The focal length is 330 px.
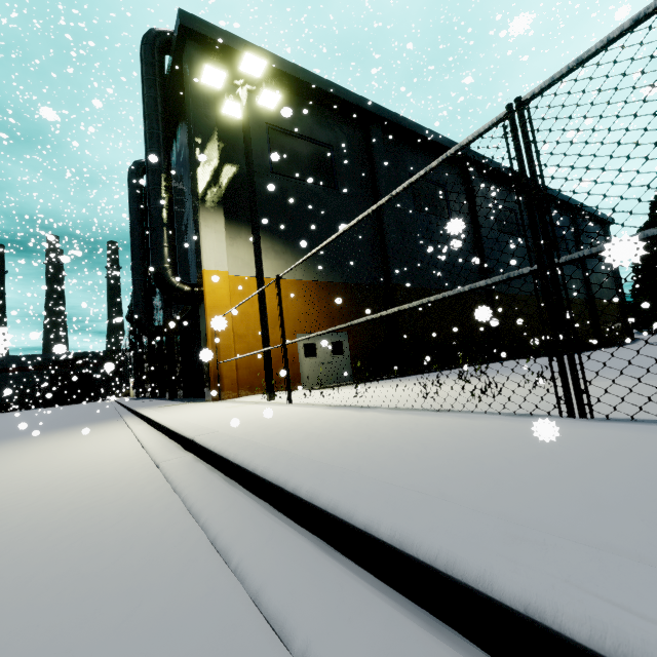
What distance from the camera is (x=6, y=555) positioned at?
2.05 metres

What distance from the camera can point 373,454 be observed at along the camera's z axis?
247cm

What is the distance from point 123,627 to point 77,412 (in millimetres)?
28250

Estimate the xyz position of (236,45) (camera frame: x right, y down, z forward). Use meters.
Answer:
(-4.04, -12.42, 14.43)

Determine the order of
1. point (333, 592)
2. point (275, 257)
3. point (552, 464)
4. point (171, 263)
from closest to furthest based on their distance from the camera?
point (333, 592) < point (552, 464) < point (171, 263) < point (275, 257)

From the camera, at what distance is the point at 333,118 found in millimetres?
18422

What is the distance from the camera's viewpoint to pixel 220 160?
46.5 ft

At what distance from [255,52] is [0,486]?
11222mm

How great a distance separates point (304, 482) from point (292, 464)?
411 mm

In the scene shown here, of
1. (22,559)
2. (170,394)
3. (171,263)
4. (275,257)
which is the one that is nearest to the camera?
(22,559)

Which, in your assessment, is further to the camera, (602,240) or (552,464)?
(602,240)

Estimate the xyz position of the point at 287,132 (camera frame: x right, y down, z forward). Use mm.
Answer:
(-2043, -9851, 16547)

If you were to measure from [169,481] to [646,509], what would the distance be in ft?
11.0

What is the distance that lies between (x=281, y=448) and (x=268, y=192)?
14.5 metres

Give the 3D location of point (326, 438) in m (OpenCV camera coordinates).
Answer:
(-0.01, 1.07, 3.17)

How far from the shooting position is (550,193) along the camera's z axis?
31828 mm

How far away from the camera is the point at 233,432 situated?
425cm

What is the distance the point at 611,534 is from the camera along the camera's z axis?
111 cm

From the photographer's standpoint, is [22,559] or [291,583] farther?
[22,559]

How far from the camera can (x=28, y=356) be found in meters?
68.5

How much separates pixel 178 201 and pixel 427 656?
2134 centimetres

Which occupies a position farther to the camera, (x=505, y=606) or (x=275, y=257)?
(x=275, y=257)

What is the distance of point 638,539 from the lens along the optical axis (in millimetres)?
1062
